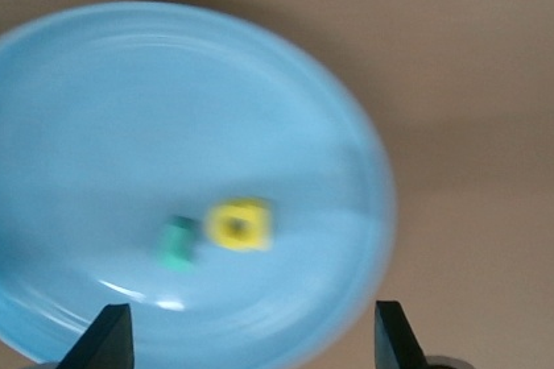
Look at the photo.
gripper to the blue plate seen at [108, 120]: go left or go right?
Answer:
Pretty sure it's left.
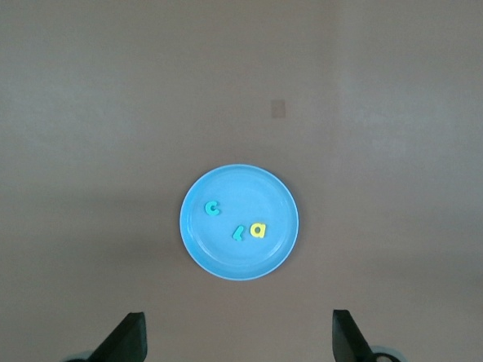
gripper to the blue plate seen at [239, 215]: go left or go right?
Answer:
Pretty sure it's left.
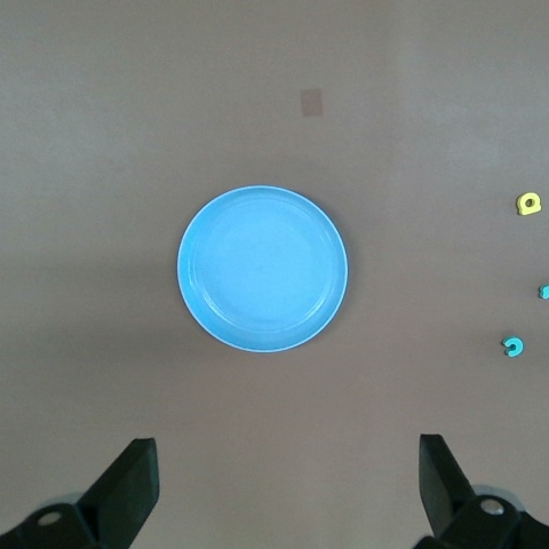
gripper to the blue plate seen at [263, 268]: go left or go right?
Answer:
Pretty sure it's left.
